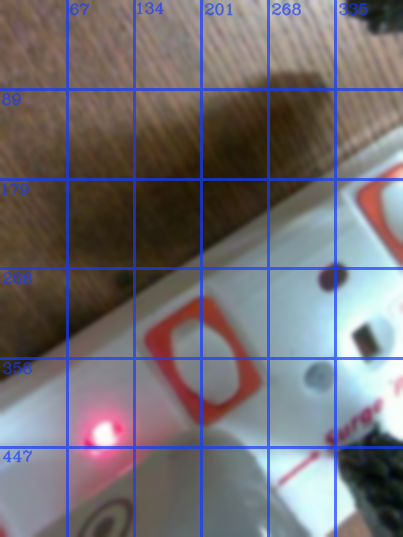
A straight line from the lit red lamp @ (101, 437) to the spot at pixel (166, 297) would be 29 mm long.
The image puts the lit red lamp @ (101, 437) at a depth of 86 mm.
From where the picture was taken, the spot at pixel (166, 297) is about 92 mm away.
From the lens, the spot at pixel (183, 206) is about 105 mm away.
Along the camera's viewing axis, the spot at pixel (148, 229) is 104 mm out.
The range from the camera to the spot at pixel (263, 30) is 103 mm.
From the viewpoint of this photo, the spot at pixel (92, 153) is 98 mm away.
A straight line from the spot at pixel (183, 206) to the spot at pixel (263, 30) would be 48 mm long.
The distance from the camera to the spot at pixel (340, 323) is 93 mm.
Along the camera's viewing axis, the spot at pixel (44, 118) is 94 mm out.
